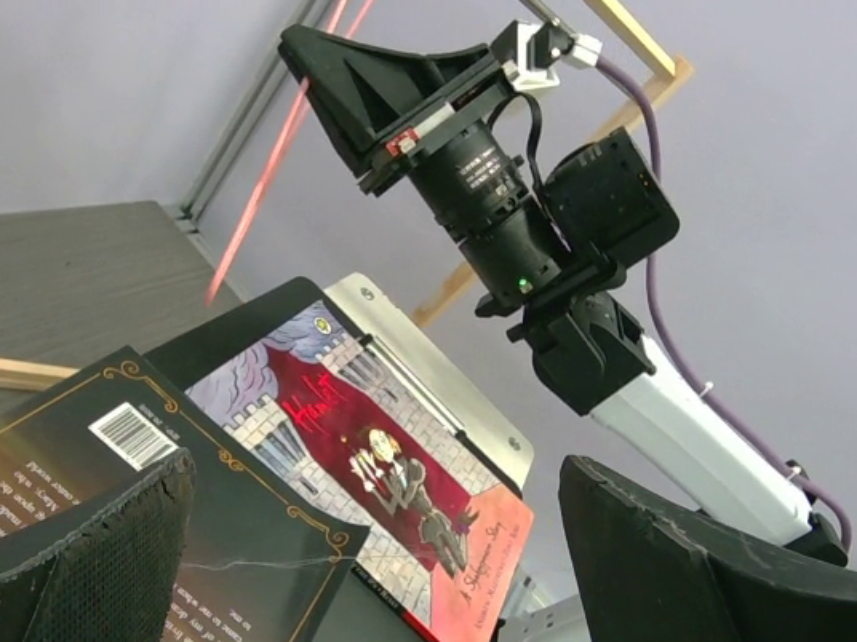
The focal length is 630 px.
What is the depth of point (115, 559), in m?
0.102
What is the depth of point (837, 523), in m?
0.742
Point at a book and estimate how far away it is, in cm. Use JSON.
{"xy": [304, 398], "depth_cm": 34.4}
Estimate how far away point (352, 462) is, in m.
0.337
